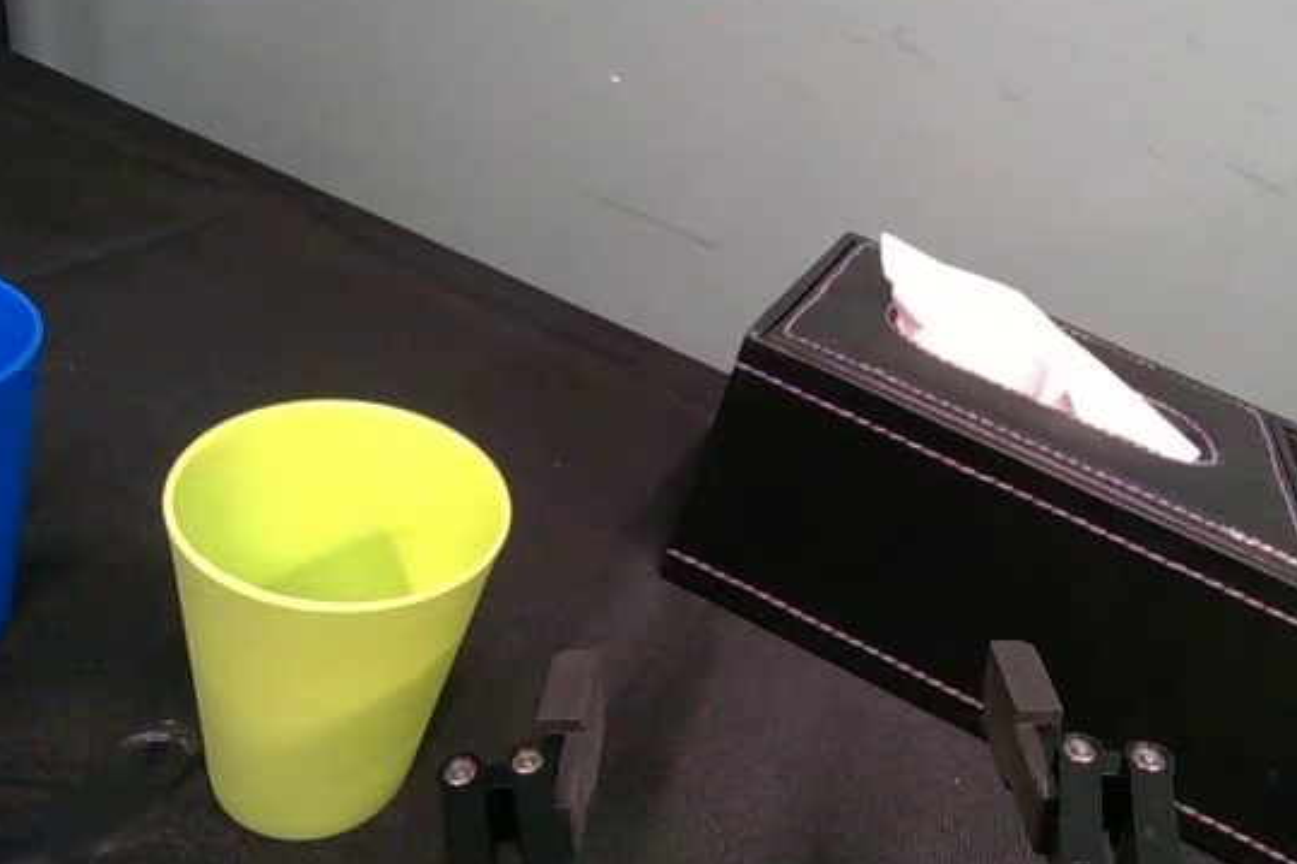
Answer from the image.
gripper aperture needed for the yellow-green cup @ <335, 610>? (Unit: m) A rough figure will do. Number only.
0.06
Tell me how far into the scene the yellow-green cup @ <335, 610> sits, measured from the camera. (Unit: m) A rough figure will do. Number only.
0.16
